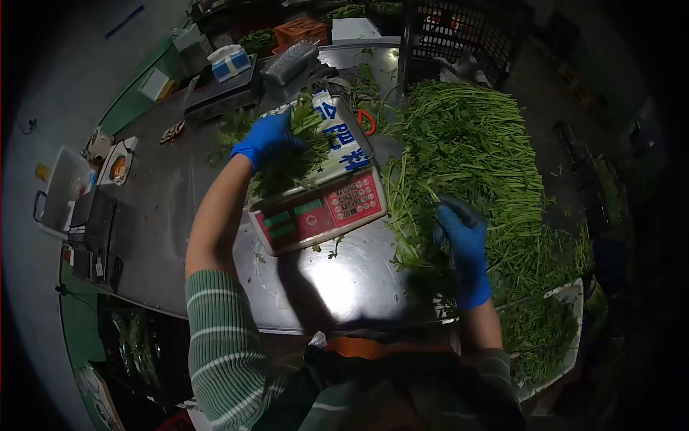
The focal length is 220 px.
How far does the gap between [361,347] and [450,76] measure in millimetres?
886

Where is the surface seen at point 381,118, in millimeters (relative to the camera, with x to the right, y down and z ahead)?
(137, -319, 633)

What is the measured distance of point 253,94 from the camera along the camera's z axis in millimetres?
697

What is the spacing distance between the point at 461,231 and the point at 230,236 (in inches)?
11.76

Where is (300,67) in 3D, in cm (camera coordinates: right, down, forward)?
(-14.5, -59.6, 70.5)

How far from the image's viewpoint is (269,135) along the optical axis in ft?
1.076

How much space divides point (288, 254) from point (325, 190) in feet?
0.608

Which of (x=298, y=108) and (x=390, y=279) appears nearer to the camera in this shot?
(x=298, y=108)

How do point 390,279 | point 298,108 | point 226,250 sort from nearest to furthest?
1. point 226,250
2. point 298,108
3. point 390,279

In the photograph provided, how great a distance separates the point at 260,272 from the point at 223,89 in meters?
0.703

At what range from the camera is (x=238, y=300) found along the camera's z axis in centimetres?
21.3

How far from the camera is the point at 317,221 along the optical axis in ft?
1.694

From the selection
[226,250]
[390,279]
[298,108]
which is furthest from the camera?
[390,279]

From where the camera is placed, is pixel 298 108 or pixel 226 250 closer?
pixel 226 250

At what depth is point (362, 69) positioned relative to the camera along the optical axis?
28.20 inches

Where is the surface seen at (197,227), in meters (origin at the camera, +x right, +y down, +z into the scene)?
(-0.179, 0.010, 0.240)

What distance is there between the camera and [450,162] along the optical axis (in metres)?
0.417

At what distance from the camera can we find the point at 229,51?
1.827 feet

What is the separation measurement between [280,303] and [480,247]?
0.446 meters

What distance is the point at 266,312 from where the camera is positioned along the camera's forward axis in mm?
497

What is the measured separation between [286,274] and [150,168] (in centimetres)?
80.8

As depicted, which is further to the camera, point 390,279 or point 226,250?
point 390,279

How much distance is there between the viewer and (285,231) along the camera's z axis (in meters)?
0.521
